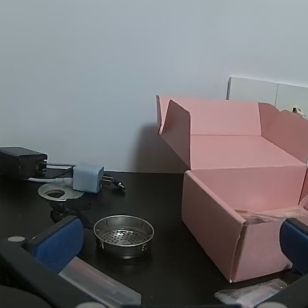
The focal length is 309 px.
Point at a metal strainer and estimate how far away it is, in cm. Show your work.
Pixel: (123, 237)
Edges: (94, 234), (151, 240)
Span in the image = √((151 - 94)² + (240 - 234)²) = 57 px
True span ≈ 5.4 cm
Depth = focal length · true span / span in the image = 309 · 5.4 / 57 = 29.3 cm
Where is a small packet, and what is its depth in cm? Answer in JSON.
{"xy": [251, 293], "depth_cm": 22.3}
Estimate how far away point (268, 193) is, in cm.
36.9
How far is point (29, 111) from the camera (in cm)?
44.1
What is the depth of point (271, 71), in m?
0.503
